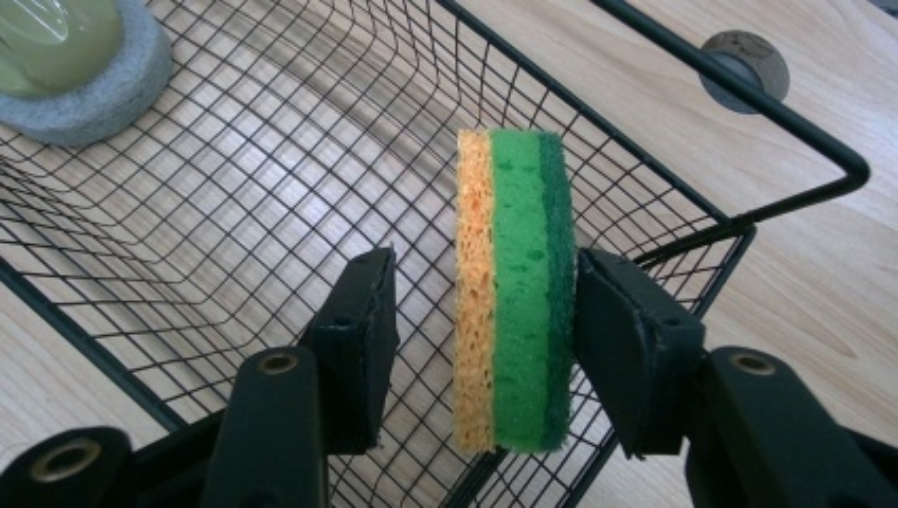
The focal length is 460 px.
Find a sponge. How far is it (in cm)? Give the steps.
Position in the image: (515, 225)
Opposite edges: (511, 449), (517, 132)
Size in pixels = sqrt((517 - 511)^2 + (449 - 132)^2) = 317 px
Physical size: about 8.0 cm
Distance from the camera = focal length * physical size / size in pixels = 460 * 8.0 / 317 = 11.6 cm
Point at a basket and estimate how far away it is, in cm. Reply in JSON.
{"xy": [185, 227], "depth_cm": 20.3}
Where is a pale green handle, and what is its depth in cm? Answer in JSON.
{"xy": [60, 34], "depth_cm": 17.8}
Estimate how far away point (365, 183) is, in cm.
21.2
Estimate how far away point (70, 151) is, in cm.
20.7
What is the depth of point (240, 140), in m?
0.213
